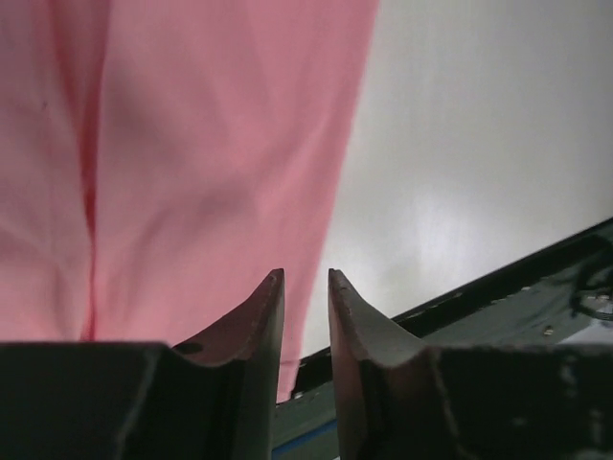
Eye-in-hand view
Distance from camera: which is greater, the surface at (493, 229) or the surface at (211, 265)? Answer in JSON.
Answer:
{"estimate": "surface at (493, 229)"}
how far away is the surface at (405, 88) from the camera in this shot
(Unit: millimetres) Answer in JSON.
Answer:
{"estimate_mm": 178}
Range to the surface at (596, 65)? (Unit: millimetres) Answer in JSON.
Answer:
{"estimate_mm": 216}
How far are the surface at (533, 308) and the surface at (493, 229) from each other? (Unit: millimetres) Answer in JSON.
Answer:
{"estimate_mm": 125}
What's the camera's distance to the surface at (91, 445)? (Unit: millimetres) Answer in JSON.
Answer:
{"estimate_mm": 29}
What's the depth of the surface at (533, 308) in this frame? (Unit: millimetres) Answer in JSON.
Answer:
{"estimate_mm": 332}
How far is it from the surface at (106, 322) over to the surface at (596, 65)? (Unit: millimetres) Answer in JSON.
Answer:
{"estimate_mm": 308}
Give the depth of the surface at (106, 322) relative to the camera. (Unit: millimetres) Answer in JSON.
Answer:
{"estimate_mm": 186}
